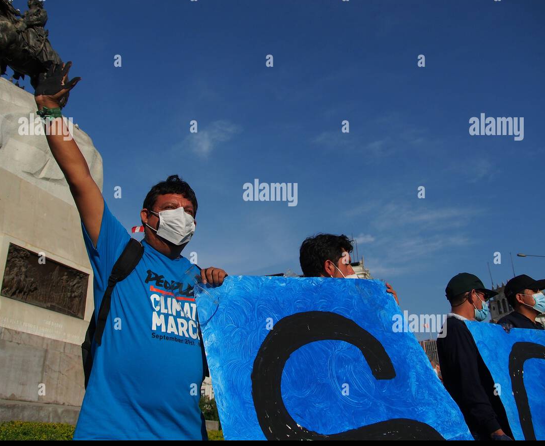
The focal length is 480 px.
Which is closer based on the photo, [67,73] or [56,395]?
[67,73]

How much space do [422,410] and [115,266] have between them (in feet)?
6.91

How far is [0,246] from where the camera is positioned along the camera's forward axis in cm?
861

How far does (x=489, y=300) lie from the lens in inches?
208

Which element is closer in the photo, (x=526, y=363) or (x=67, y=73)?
(x=67, y=73)

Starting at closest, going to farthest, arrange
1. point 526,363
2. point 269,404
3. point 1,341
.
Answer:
1. point 269,404
2. point 526,363
3. point 1,341

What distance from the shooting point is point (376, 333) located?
10.7ft

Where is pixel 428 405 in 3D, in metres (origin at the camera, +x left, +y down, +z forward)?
(-0.99, 1.16, 3.04)

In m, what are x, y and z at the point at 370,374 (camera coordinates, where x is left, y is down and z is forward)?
(-0.63, 0.97, 3.06)

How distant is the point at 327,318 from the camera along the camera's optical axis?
3.21 m

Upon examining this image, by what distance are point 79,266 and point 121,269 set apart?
828 cm

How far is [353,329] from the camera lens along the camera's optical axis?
3.23 meters

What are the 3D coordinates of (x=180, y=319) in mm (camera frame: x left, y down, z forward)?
(564, 593, 2927)

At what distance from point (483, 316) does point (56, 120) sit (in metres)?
4.70

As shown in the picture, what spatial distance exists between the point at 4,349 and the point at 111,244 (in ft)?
20.0

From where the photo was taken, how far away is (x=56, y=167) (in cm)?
1052

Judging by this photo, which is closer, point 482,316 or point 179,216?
point 179,216

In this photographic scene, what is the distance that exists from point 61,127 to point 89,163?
991cm

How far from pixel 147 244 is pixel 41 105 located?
43.2 inches

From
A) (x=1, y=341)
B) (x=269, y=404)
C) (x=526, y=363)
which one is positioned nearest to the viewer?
(x=269, y=404)

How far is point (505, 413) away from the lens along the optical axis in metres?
3.75

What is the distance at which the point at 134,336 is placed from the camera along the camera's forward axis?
107 inches

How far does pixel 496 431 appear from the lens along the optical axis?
3.43 metres
